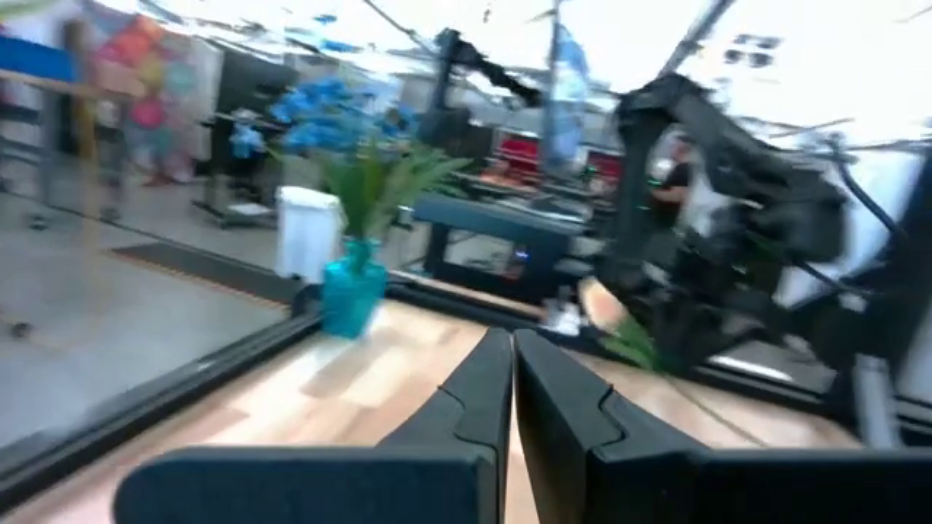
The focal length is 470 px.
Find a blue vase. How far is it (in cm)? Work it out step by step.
Pixel: (354, 274)
Edges: (348, 338), (360, 238)
Size in the image = √((360 - 348)² + (338 - 238)²) = 101 px
Actual size ≈ 13.3 cm
Depth = focal length · actual size / size in the image = 470 · 13.3 / 101 = 61.9 cm
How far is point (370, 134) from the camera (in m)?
0.527
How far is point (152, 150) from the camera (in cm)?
470.3
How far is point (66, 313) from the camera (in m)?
2.222
